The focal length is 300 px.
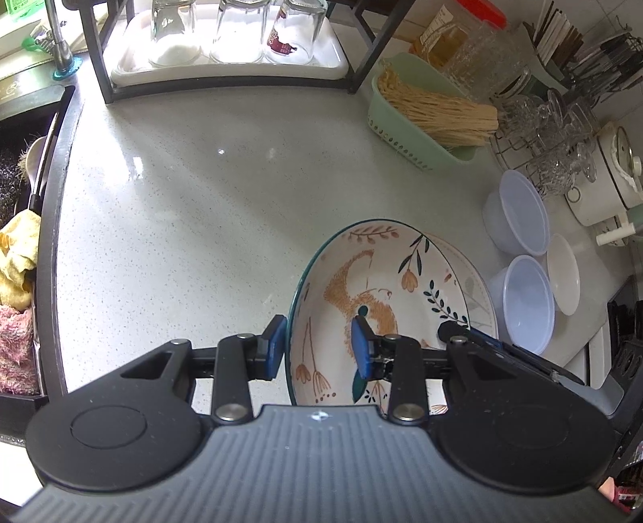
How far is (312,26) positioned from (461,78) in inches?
7.73

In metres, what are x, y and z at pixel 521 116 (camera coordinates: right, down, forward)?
(0.296, -0.200, 0.339)

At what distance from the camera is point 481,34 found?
0.891ft

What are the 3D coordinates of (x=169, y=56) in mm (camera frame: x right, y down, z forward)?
(-167, -216, 250)

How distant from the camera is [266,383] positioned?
0.702 ft

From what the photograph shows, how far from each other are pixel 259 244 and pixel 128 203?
0.12 meters

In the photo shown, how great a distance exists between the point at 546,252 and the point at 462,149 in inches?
7.73

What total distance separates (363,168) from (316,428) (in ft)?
0.91

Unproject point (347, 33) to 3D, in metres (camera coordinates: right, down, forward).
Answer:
(0.040, -0.333, 0.372)

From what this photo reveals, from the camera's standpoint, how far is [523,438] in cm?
4.3

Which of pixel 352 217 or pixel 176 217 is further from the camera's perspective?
pixel 352 217

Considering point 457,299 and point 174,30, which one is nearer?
point 457,299

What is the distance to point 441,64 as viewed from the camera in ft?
1.11

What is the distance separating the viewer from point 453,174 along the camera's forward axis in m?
0.35

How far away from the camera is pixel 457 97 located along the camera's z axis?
0.27m

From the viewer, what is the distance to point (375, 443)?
0.165ft

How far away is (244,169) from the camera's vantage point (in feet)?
0.84

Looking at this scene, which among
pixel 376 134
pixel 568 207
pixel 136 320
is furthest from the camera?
pixel 568 207

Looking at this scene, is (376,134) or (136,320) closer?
(136,320)

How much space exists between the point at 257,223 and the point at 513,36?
1.634 feet

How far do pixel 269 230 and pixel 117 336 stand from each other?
0.15 meters

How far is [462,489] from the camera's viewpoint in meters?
0.04

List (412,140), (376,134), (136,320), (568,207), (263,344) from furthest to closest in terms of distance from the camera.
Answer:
(568,207)
(376,134)
(412,140)
(136,320)
(263,344)
